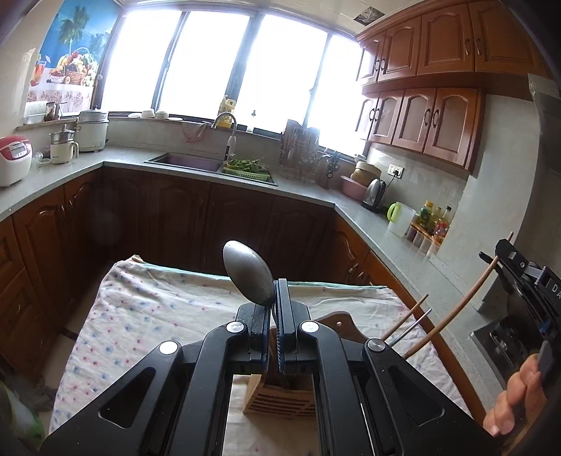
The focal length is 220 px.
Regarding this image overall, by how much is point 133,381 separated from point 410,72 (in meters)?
1.42

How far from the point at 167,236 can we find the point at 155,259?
0.20m

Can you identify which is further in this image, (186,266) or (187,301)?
(186,266)

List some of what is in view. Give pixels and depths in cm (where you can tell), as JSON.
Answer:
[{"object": "metal spoon", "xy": [249, 274], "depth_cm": 9.6}, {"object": "kettle", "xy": [374, 191], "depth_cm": 130.5}, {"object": "slatted wooden utensil holder", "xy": [281, 400], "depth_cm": 19.1}, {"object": "grey L-shaped counter", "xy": [414, 260], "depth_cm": 77.3}, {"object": "metal handle", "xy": [414, 324]}, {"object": "cloth-covered table", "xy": [140, 316], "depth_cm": 32.3}]

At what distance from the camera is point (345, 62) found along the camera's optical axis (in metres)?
1.45

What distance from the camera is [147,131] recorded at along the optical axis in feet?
4.55

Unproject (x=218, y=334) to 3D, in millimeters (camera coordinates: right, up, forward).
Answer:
(-19, -39, 74)

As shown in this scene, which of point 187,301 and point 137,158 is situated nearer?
point 187,301

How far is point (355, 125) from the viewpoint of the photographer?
5.116ft

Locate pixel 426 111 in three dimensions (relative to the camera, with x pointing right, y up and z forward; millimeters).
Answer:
(841, 637, 801)

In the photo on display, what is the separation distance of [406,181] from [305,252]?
2.982ft

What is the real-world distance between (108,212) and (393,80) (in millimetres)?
1968

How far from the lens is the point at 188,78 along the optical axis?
1.41 m

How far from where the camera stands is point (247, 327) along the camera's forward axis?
7.8 cm

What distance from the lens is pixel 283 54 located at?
1405mm

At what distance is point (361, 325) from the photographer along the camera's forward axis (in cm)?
44.8

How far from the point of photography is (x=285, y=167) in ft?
4.92

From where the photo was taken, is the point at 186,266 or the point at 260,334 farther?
the point at 186,266
